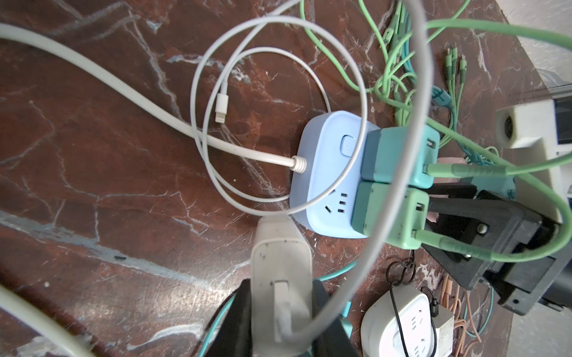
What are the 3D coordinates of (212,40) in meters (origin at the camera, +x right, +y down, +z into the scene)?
(-0.051, -0.091, 0.142)

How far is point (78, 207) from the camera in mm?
116

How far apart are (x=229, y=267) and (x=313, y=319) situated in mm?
100

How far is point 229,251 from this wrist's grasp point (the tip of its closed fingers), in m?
0.08

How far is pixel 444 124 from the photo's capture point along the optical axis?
297 millimetres

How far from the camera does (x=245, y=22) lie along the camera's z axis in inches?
5.94

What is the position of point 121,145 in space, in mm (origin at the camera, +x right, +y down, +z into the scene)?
(-100, -18, 123)

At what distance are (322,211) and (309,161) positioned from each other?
39mm

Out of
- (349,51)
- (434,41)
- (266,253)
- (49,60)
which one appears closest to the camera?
(266,253)

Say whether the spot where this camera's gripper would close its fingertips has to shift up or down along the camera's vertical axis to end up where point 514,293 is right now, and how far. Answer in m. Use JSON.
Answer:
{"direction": "down", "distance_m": 0.025}

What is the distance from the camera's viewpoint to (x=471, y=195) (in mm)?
199

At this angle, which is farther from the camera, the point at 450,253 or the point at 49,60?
the point at 450,253

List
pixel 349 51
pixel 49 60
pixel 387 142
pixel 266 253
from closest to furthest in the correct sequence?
pixel 266 253, pixel 49 60, pixel 387 142, pixel 349 51

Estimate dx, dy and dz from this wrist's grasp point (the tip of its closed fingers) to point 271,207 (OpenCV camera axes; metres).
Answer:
(-0.010, -0.027, 0.080)

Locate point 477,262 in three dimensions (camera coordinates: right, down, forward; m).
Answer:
(0.147, 0.061, 0.152)

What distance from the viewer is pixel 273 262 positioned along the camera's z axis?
0.08 m

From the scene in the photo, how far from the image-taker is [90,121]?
0.12m

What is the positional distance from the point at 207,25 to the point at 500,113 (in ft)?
0.84

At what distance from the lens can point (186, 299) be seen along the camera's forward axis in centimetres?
14.7

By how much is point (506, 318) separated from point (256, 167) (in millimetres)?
763

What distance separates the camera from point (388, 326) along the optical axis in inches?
8.65

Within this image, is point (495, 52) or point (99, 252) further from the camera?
point (495, 52)

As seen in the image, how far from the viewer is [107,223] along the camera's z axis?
0.12 metres

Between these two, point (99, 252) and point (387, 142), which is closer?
point (99, 252)

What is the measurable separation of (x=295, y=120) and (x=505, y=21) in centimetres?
49.0

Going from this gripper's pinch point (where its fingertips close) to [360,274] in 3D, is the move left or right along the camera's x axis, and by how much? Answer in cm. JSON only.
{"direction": "right", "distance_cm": 4.0}

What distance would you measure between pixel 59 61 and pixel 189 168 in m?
0.08
